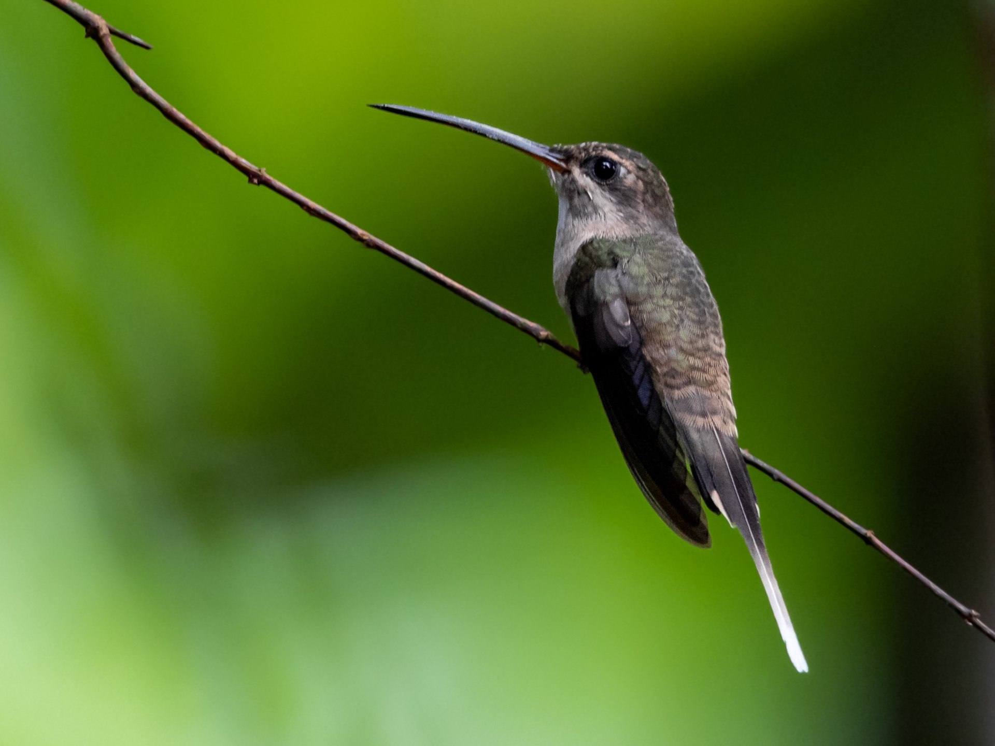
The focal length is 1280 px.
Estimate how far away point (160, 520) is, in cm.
24.7
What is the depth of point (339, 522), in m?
0.258
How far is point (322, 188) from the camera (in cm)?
25.8
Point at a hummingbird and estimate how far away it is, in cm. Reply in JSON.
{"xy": [649, 338], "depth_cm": 23.2}
